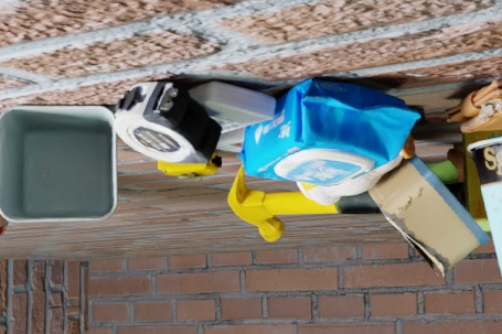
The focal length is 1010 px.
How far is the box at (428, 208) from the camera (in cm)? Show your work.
Edge pixels: (389, 172), (465, 257)
Physical span across the view ≈ 10.5 cm
Span in the image = √((465 - 389)² + (257 - 172)²) = 114 px
Distance from the camera = focal length × physical span / span in the image = 1010 × 10.5 / 114 = 93.0 cm
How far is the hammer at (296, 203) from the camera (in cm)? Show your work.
Edge pixels: (228, 193), (457, 182)
Physical span across the view ≈ 25.3 cm
Span in the image = √((457 - 228)² + (193 - 182)²) = 229 px
Distance from the camera = focal length × physical span / span in the image = 1010 × 25.3 / 229 = 111.6 cm
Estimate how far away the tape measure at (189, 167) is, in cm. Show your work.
Edge pixels: (158, 169), (222, 160)
Physical span across the view ≈ 6.7 cm
Span in the image = √((222 - 158)² + (169 - 160)²) = 65 px
Distance from the camera = focal length × physical span / span in the image = 1010 × 6.7 / 65 = 104.1 cm
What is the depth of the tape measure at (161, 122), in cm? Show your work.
Edge pixels: (113, 127), (221, 127)
Physical span across the view ≈ 7.7 cm
Span in the image = 221 - 113 = 108 px
Distance from the camera = focal length × physical span / span in the image = 1010 × 7.7 / 108 = 72.0 cm
